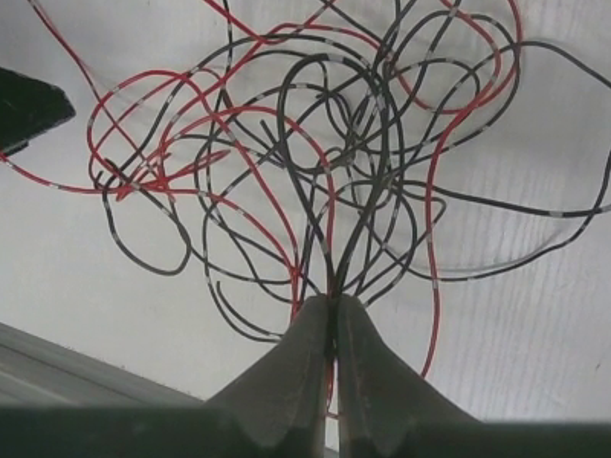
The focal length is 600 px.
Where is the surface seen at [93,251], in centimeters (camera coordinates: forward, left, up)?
(33.0, 11.5, -1.2)

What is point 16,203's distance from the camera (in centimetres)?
34.4

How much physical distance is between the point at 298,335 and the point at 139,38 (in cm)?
20.6

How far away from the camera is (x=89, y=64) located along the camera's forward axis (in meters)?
0.291

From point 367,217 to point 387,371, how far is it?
6.35 inches

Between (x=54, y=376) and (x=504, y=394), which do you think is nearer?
(x=504, y=394)

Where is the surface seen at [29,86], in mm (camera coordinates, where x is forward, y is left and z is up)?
(232, 105, 55)

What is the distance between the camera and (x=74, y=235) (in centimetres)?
33.3

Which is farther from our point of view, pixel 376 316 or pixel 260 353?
pixel 260 353

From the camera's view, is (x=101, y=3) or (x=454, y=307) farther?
(x=101, y=3)

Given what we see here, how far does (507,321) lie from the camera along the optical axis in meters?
0.239

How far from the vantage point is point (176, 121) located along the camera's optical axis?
0.279 metres

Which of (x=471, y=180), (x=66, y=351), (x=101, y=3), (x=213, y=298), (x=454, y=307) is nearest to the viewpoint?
(x=471, y=180)

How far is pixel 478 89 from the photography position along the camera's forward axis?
21.4 centimetres

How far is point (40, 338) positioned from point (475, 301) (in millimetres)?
274

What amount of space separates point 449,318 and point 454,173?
64 mm

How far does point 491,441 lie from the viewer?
32 mm

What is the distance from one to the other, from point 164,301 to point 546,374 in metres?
0.194

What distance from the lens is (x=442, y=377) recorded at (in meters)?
0.263

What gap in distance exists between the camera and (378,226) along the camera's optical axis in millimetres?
252

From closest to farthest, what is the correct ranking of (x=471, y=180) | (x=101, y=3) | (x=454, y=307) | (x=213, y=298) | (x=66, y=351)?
1. (x=471, y=180)
2. (x=454, y=307)
3. (x=101, y=3)
4. (x=213, y=298)
5. (x=66, y=351)

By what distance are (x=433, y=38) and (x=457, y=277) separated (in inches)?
3.72

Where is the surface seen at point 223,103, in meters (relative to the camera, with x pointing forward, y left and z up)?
(0.265, 0.036, 0.056)
